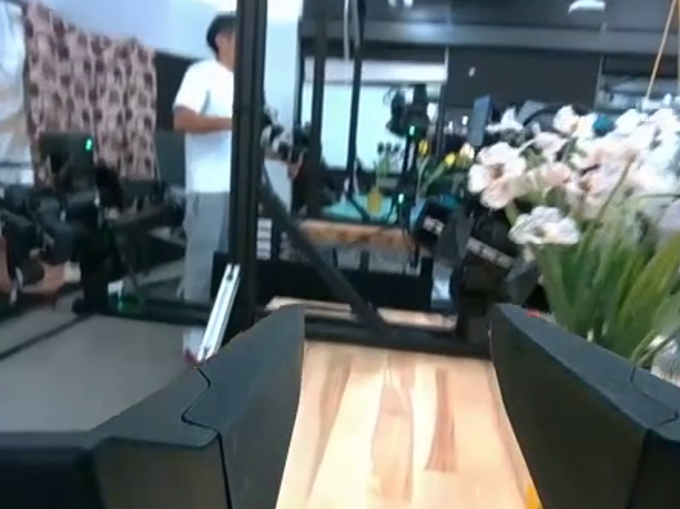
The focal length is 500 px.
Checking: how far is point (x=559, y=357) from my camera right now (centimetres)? 7.8 centimetres
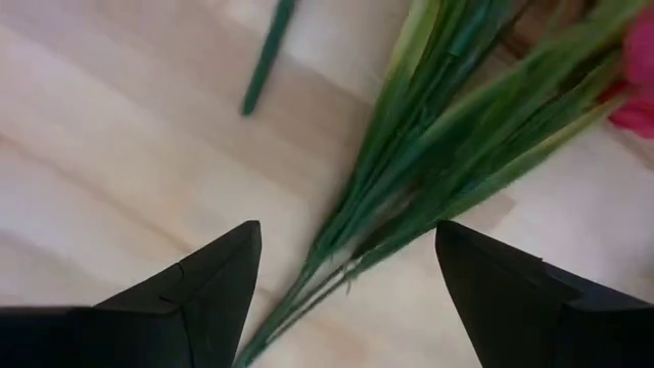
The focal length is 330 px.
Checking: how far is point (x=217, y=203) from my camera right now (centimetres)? 15.3 centimetres
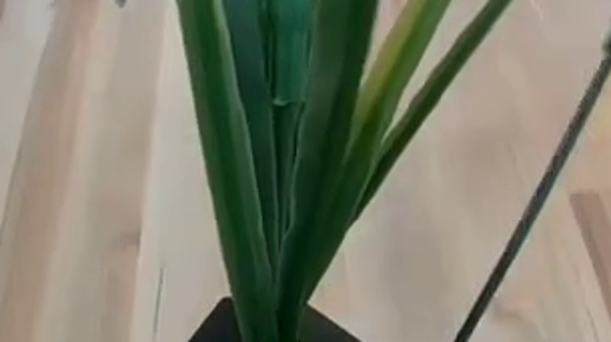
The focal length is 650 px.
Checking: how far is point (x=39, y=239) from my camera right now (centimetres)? 29.6 centimetres
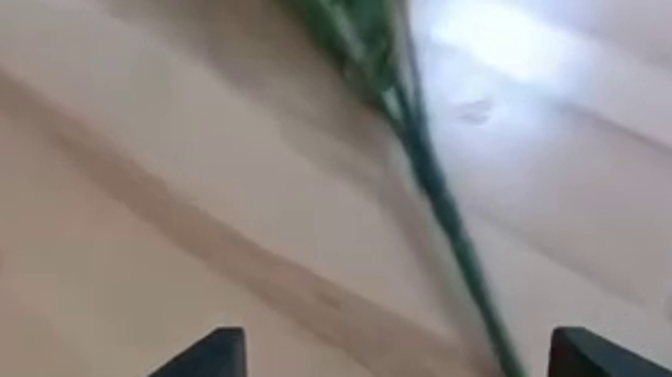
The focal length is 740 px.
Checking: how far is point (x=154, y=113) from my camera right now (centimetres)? 24.3 centimetres
